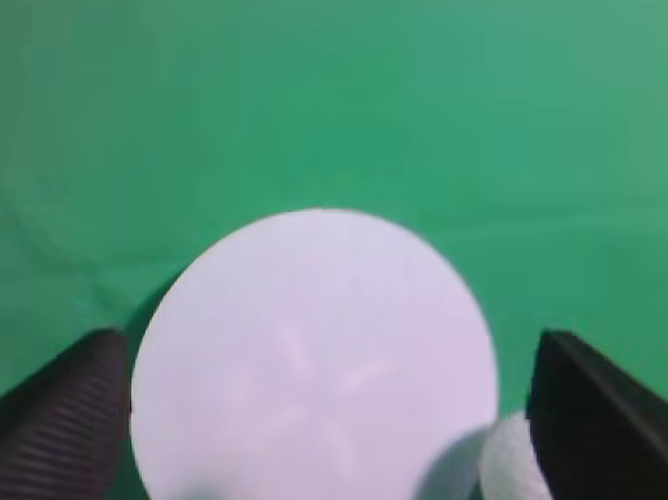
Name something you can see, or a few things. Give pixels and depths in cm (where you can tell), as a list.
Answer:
- ball [516,492]
- white plate [312,375]: 20.7 cm

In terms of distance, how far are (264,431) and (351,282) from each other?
0.055 meters

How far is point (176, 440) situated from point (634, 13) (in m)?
0.200

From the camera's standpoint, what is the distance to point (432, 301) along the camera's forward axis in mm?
206

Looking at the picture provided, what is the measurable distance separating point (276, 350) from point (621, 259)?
0.373ft

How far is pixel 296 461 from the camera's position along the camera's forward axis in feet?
0.681

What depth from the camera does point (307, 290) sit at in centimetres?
20.5

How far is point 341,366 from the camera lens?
0.207 m

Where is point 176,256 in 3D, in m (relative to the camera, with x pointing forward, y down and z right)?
(0.217, 0.002, -0.054)

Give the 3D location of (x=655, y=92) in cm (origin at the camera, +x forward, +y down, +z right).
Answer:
(20.5, -5.0, 10.3)

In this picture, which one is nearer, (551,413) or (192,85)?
(551,413)

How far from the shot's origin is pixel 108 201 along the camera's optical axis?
0.717 feet

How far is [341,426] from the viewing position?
0.207m

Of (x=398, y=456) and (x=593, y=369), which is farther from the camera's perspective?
(x=398, y=456)

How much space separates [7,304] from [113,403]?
0.435 feet

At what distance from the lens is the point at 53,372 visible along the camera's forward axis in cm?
9.7

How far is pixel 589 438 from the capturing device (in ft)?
0.329
